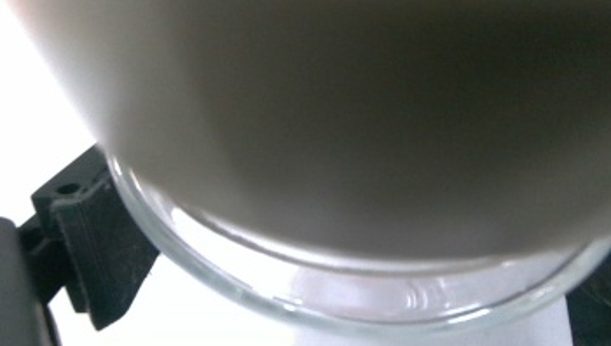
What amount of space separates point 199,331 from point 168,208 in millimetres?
126

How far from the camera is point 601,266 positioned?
0.073 m

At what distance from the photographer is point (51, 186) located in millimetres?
76

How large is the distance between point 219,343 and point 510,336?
0.141m

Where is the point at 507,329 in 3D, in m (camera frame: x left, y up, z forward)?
(-0.100, -0.077, 0.182)

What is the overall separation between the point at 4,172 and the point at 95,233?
0.202 metres

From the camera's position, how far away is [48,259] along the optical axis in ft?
0.237

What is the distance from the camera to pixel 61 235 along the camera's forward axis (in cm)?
7.3

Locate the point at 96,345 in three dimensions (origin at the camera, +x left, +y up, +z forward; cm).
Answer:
(9.6, -8.0, 18.0)

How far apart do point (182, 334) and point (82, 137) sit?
13.6cm

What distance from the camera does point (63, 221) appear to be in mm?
71

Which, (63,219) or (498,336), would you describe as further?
(498,336)

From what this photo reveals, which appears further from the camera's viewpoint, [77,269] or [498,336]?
[498,336]

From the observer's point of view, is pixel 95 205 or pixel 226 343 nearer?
pixel 95 205

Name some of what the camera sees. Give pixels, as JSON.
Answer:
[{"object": "clear glass jar", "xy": [374, 294]}]

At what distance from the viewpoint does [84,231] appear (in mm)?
71

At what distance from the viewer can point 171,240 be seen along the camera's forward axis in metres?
0.078

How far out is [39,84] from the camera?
0.258m
